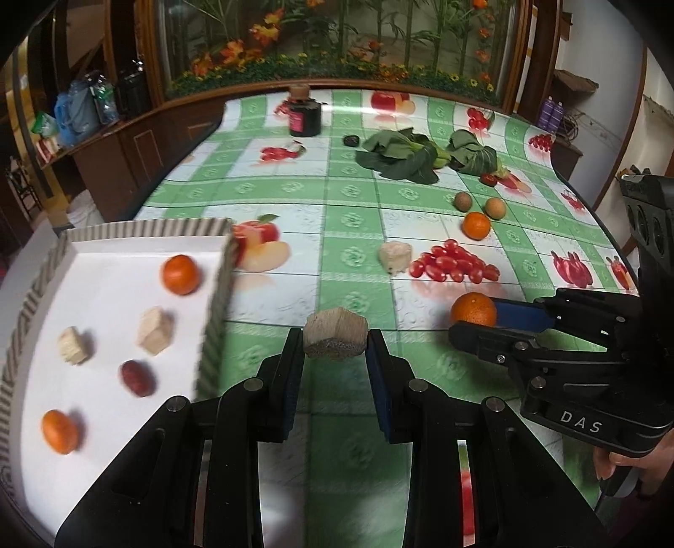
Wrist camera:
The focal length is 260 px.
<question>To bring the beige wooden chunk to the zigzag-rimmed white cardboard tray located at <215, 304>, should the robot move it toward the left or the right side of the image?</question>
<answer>left</answer>
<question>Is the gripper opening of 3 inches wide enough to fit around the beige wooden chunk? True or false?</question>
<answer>true</answer>
